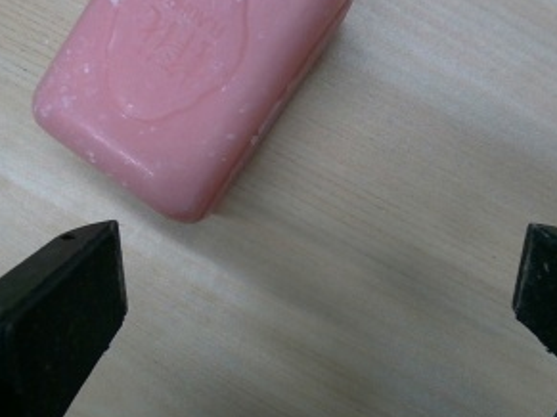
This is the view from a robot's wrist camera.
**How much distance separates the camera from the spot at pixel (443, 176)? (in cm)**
12.4 cm

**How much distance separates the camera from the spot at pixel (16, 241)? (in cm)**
13.7 cm

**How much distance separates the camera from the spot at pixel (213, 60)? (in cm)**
9.8 cm

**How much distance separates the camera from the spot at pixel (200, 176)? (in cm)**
10.1 cm

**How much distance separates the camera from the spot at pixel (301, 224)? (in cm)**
12.9 cm

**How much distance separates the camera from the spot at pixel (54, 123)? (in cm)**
10.3 cm

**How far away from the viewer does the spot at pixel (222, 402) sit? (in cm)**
13.5 cm

